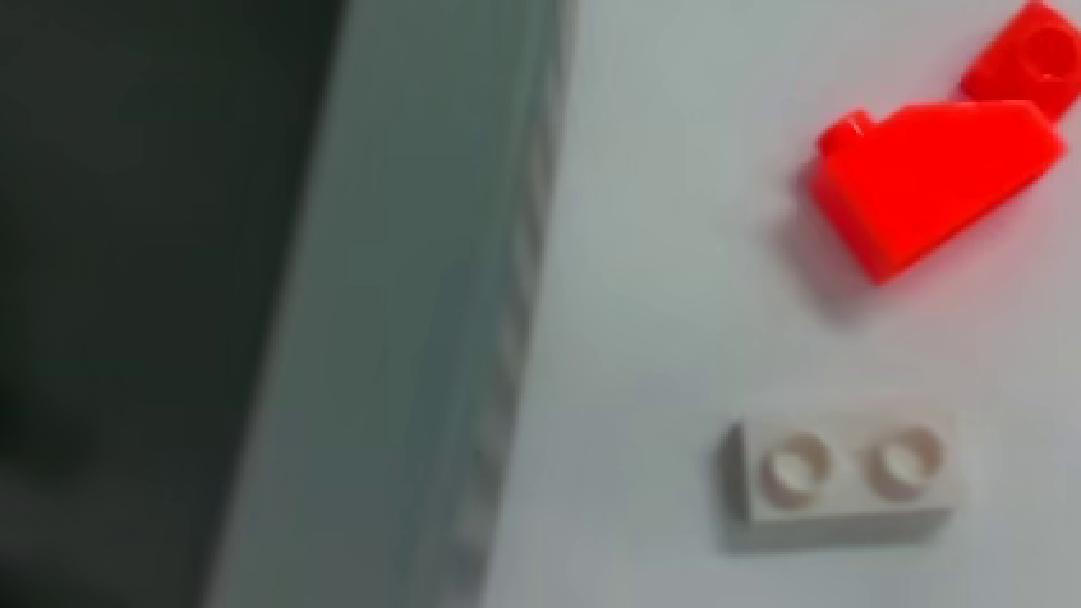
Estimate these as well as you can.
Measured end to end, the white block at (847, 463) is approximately 1.2 inches.
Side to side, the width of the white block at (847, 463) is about 0.6 inches.
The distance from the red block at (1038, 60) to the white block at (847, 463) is 2.7 inches.
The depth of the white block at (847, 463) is 8.8 inches.
